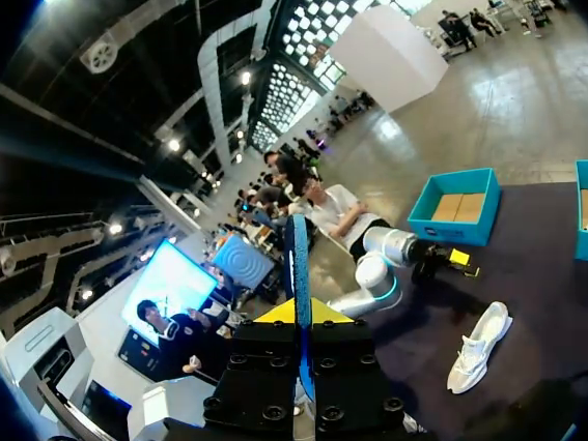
Q: Estimate depth: pixel <218, 205>.
A: Approx. 717 cm
Q: Estimate depth: pixel <449, 167>.
A: Approx. 218 cm
Q: Estimate depth: pixel <435, 261>.
A: Approx. 42 cm
